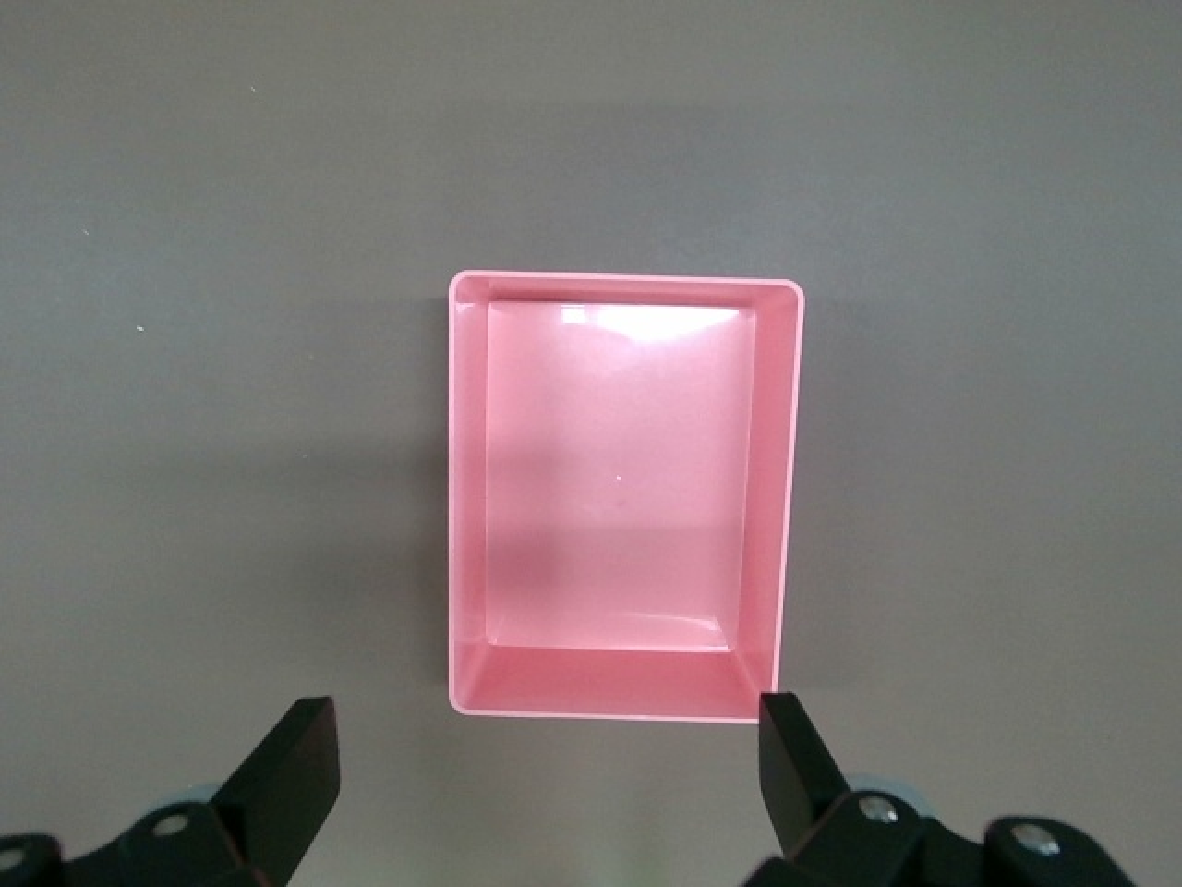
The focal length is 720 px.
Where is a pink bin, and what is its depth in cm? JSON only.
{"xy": [625, 405], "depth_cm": 59.2}
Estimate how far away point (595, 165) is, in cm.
56.6
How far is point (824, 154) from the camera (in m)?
0.562
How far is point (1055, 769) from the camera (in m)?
0.631
